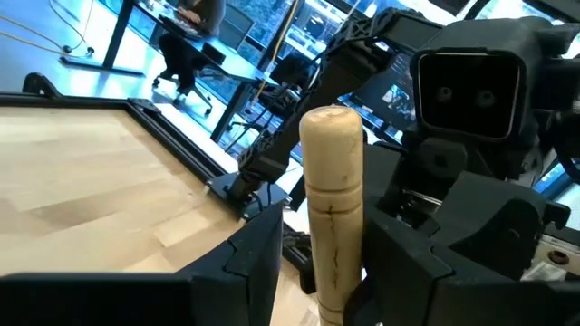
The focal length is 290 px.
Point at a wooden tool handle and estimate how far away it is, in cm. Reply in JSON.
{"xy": [331, 125], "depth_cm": 7.3}
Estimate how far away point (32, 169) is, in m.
0.43
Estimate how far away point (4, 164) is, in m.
0.42
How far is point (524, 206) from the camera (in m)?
0.11
